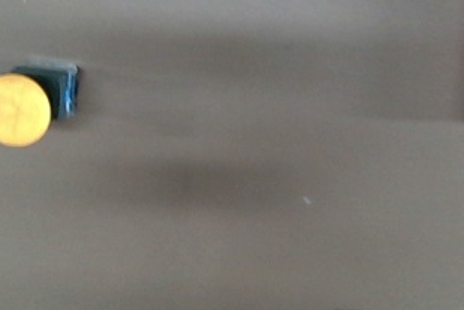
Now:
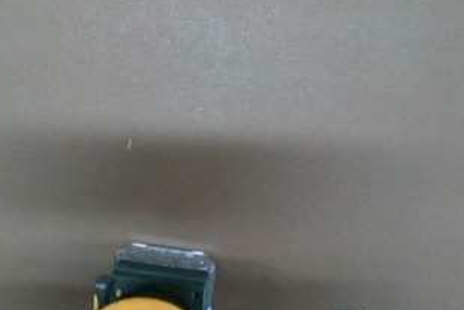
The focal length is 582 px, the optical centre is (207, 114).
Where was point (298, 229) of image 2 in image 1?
[132, 50]
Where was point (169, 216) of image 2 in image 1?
[53, 43]
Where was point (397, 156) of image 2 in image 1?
[191, 3]
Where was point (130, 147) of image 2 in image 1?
[26, 1]
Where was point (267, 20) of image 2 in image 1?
out of view
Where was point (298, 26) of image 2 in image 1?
out of view
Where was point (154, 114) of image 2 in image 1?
out of view
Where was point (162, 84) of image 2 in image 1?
out of view
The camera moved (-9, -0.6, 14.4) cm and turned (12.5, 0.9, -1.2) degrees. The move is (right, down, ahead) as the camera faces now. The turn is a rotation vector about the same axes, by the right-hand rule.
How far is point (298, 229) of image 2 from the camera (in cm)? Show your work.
In image 1: (132, 50)
Lens distortion: small
Without the rotation = (132, 50) rotated by (-12.5, -0.9, 1.2) degrees = (123, 176)
Disparity in x = 123 - 298 = -175 px
Pixels from centre = 123 - 207 = -84 px
Depth = (focal length * move right - pixels from centre * move ahead) / disparity = (582 * (-9) - (-84) * 14.4) / (-175) = (-5238 - (-1209.6)) / (-175) = -4028.4 / (-175) = 23.0 cm
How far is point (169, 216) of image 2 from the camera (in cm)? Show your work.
In image 1: (53, 43)
Lens distortion: small
Without the rotation = (53, 43) rotated by (-12.5, -0.9, 1.2) degrees = (44, 167)
Disparity in x = 44 - 169 = -125 px
Pixels from centre = 44 - 207 = -163 px
Depth = (focal length * move right - pixels from centre * move ahead) / disparity = (582 * (-9) - (-163) * 14.4) / (-125) = (-5238 - (-2347.2)) / (-125) = -2890.8 / (-125) = 23.1 cm
